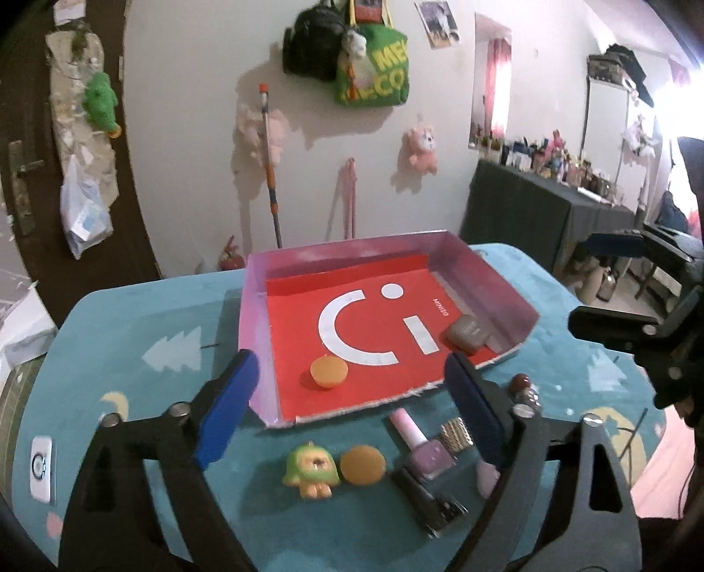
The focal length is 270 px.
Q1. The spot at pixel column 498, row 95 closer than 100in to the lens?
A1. yes

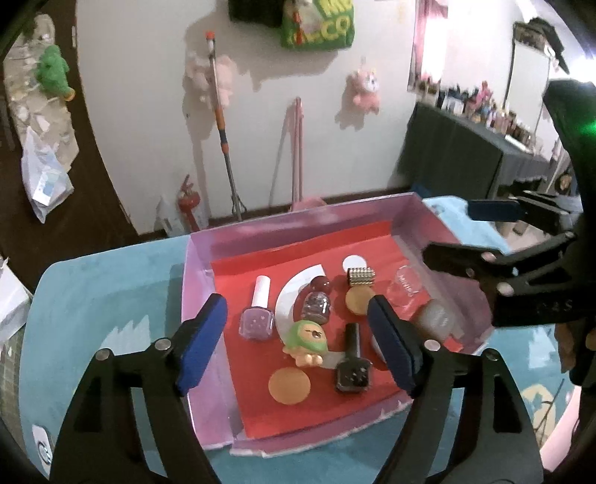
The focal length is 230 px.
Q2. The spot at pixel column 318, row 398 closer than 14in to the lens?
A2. yes

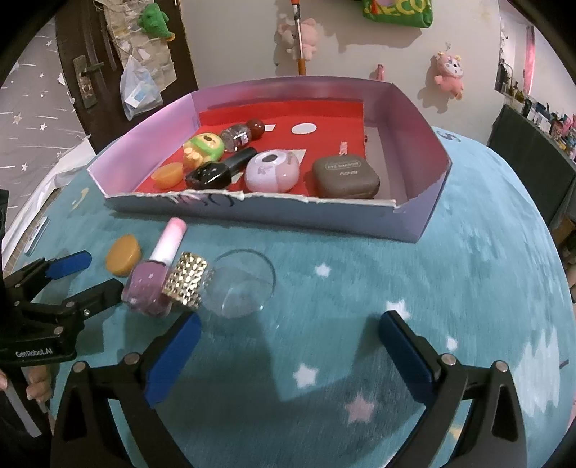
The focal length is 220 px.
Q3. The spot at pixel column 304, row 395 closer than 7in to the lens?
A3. yes

